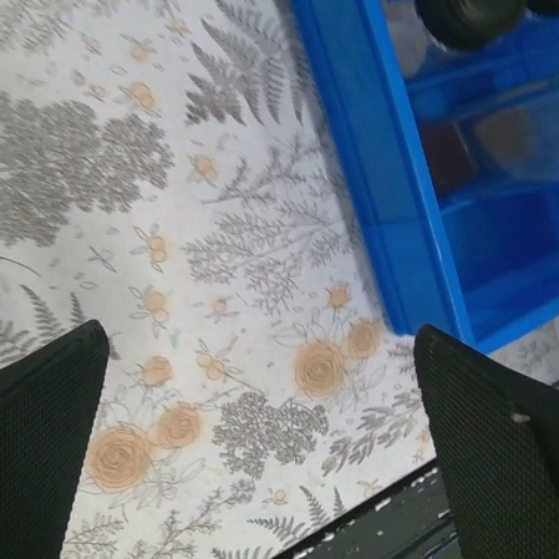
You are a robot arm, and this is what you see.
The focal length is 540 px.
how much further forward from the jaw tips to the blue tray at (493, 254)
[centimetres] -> 20.9 cm
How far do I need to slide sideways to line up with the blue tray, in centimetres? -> 18.6 cm right
